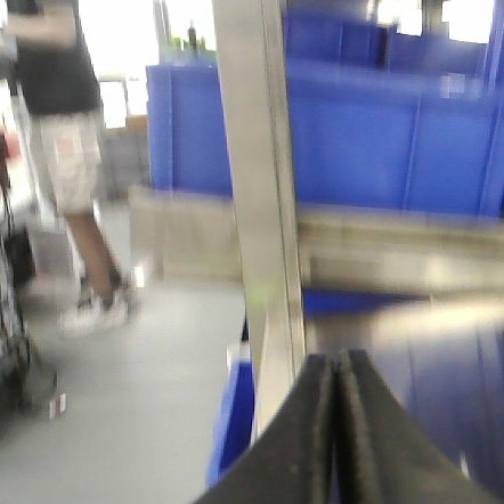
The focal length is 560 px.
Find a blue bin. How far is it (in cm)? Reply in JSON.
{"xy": [189, 156], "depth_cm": 69.5}
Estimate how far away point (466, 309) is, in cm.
61.9
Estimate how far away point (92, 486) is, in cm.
151.4
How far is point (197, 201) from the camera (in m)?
0.642
